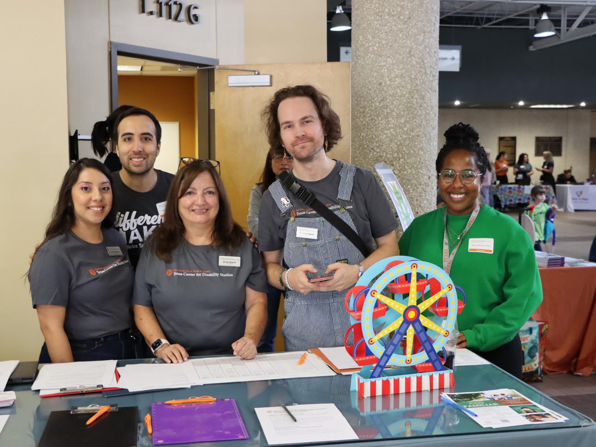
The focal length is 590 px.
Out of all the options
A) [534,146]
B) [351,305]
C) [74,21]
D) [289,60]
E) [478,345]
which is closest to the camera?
[351,305]

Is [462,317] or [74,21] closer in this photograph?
[462,317]

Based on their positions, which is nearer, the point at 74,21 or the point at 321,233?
the point at 321,233

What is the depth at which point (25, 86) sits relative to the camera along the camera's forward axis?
323 centimetres

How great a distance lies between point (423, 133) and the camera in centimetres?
381

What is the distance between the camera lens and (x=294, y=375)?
189cm

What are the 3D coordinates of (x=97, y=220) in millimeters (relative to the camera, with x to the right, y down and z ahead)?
(-791, -13, 2311)

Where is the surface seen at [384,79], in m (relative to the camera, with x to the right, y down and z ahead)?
(0.56, -0.93, 3.80)

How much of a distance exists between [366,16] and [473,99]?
14251 millimetres

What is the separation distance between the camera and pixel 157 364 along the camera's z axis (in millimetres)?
2017

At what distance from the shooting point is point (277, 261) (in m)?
2.41

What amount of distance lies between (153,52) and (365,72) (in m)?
1.93

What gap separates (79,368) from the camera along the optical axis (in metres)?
1.95

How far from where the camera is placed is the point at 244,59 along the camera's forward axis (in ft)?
18.1

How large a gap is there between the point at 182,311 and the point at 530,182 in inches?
616

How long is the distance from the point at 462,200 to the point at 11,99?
8.09 ft

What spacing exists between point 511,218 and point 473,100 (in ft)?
52.1

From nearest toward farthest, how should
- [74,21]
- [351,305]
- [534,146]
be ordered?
[351,305], [74,21], [534,146]

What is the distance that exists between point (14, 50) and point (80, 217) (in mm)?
1441

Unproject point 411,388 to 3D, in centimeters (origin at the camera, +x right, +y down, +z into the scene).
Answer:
(34, 49, 176)

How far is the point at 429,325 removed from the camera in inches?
71.2

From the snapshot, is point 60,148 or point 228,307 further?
point 60,148

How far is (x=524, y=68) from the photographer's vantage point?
679 inches
